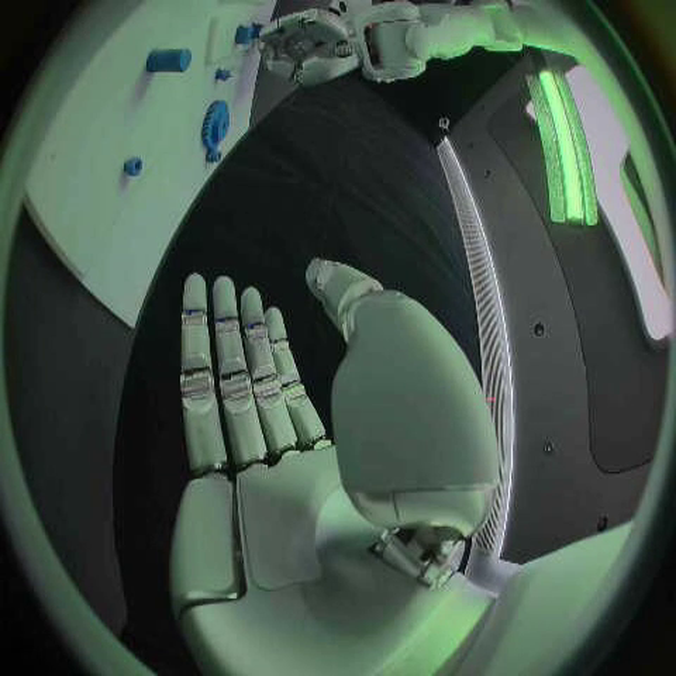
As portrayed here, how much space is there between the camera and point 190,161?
0.550ft

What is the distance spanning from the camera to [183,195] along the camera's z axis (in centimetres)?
18.8

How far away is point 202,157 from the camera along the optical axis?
18.7 centimetres

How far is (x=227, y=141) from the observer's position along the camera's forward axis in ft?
0.778
